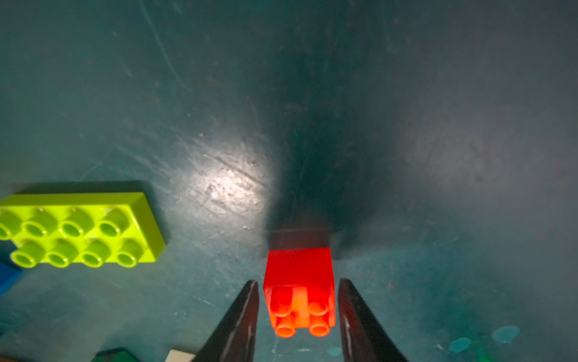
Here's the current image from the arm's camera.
Where is the lime brick at (78, 228) left-right relative to the gripper fingers, and how far?
Answer:
About 0.089 m left.
Where is the red brick at (299, 266) left-right relative to the gripper fingers, and how far?
Answer:
About 0.003 m right.
Estimate how much forward motion is left before the fingertips come level with the red brick at (299, 266).
Answer:
Around 0.005 m to go.
